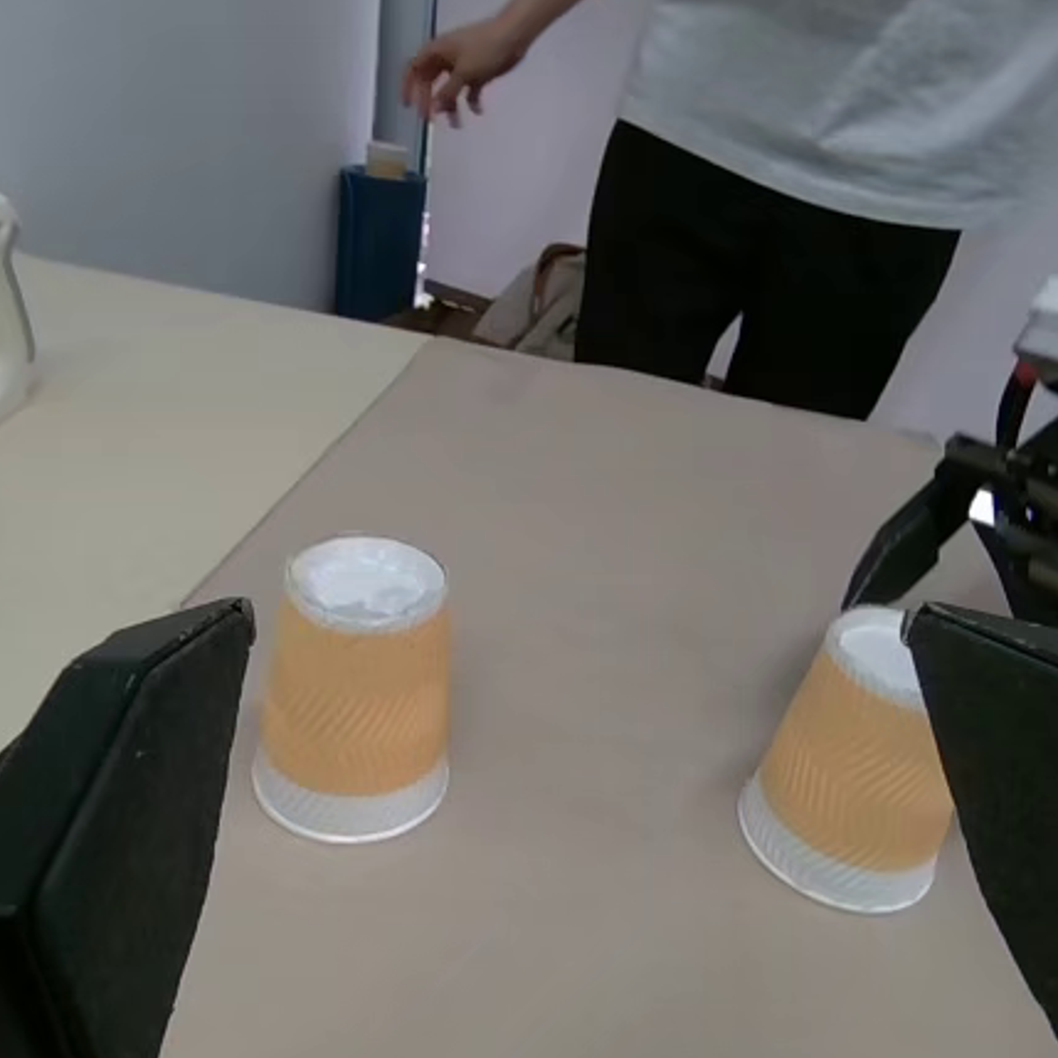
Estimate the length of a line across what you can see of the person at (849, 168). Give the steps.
Real size ≈ 33.8 cm
Edges: (619, 116), (1006, 205)
Apparent size = sqrt((1006 - 619)^2 + (205 - 116)^2) = 397 px
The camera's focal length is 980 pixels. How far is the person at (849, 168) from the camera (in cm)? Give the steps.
Depth = focal length * real size / apparent size = 980 * 33.8 / 397 = 83.4 cm
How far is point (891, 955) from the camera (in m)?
0.32
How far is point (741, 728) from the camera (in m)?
0.41
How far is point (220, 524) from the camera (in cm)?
51.1
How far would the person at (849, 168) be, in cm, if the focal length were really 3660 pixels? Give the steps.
Depth = focal length * real size / apparent size = 3660 * 33.8 / 397 = 311.6 cm
